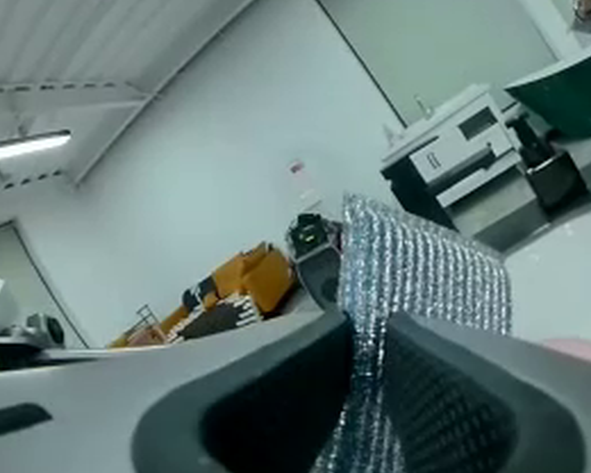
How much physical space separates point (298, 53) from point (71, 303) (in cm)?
382.8

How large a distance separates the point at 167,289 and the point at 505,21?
482.1cm

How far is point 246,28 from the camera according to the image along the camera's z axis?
296.3 centimetres

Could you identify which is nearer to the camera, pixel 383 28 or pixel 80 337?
pixel 383 28

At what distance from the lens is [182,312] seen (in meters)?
4.273

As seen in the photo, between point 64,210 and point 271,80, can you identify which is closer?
point 271,80

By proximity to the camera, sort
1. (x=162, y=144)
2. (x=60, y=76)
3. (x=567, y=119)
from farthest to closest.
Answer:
(x=162, y=144), (x=60, y=76), (x=567, y=119)

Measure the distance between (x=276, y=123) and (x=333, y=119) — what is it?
1.880 feet

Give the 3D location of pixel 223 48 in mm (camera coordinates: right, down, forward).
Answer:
(-778, -1819, 3115)

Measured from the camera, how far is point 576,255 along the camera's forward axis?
0.301m

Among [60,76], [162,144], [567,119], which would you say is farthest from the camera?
[162,144]

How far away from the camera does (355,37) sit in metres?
2.705

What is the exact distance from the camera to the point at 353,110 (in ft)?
9.579

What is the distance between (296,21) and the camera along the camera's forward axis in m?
2.789

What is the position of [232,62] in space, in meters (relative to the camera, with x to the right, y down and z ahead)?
(-0.672, -1.678, 3.136)

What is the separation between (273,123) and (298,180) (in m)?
0.605

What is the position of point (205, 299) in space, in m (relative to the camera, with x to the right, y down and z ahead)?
(-1.016, 0.719, 4.032)

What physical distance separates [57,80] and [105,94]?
1.805ft

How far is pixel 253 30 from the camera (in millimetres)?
2949

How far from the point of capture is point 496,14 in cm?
217.9

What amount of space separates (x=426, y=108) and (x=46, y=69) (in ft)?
10.256

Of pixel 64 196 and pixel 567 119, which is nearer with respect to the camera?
pixel 567 119

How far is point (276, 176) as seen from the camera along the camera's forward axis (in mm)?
3415
